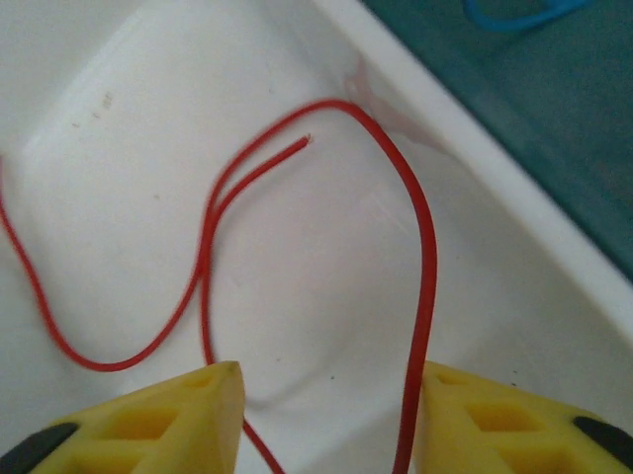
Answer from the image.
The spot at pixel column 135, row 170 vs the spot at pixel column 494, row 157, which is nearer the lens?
the spot at pixel column 494, row 157
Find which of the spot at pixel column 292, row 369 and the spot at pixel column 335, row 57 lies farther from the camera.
the spot at pixel column 292, row 369
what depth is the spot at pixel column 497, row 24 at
11.7 cm
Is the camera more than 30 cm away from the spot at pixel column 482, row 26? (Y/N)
N
